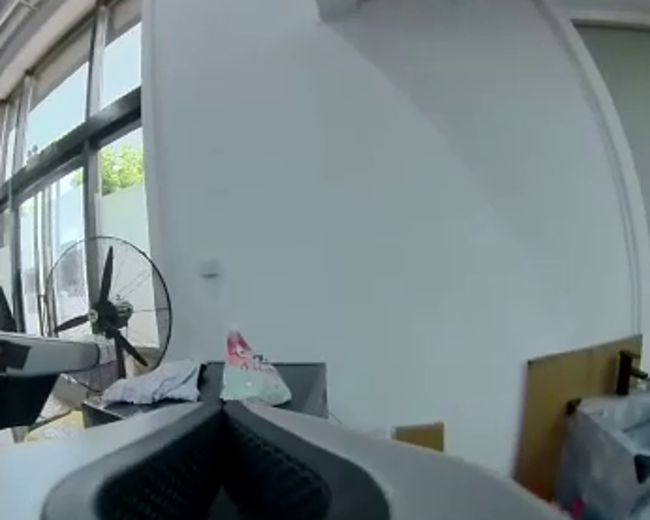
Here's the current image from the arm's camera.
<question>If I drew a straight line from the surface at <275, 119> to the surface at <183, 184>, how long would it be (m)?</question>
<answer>Estimated: 0.57 metres.</answer>
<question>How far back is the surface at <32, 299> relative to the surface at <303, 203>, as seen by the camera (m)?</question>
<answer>Depth difference is 0.66 metres.</answer>
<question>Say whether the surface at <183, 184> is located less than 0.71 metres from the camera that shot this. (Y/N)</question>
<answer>N.</answer>
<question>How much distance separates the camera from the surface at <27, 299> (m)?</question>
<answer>Depth: 1.90 metres.</answer>
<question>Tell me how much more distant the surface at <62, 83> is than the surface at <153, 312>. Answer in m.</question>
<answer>Roughly 0.63 metres farther from the camera.</answer>
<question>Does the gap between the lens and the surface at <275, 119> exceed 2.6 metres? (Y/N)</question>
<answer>N.</answer>
